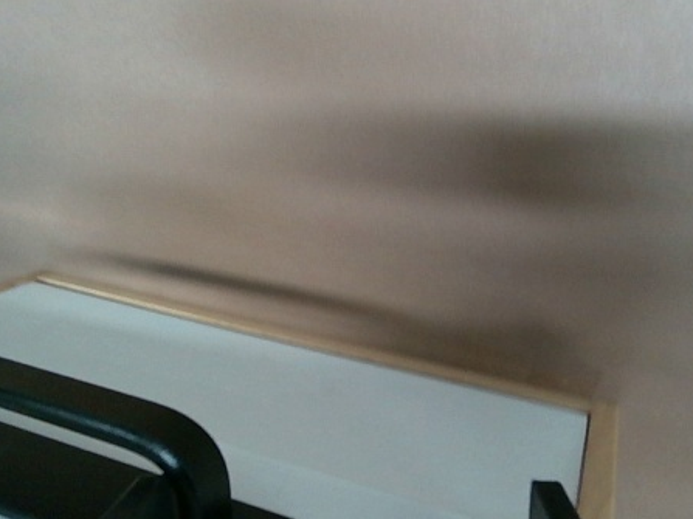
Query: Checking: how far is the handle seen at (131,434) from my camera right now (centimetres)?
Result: 14.6 centimetres
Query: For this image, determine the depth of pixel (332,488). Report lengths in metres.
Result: 0.196 metres
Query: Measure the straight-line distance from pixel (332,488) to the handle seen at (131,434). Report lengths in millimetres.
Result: 76 millimetres
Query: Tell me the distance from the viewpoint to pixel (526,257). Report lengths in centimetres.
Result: 25.3 centimetres
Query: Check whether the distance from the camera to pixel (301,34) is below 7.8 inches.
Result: no
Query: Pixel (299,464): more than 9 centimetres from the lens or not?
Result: yes
